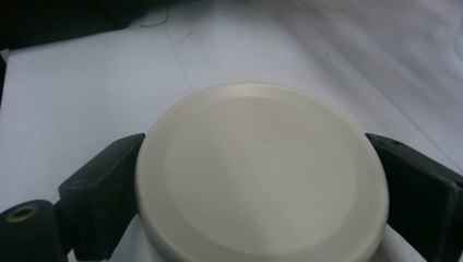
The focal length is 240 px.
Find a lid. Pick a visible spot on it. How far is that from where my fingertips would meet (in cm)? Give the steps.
Where the fingertips would meet: at (249, 149), depth: about 11.2 cm
Lid: at (262, 186), depth: about 7.1 cm
Forward = object depth - fingertip depth = 7.1 - 11.2 = -4.1 cm
Right of the fingertips: about 0.1 cm
Down from the fingertips: about 0.8 cm
Distance = sqrt(forward^2 + right^2 + down^2) = sqrt((-4.1)^2 + 0.1^2 + 0.8^2) = 4.2 cm
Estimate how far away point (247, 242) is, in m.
0.061
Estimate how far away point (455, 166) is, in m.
0.100
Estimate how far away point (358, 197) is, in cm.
6.9
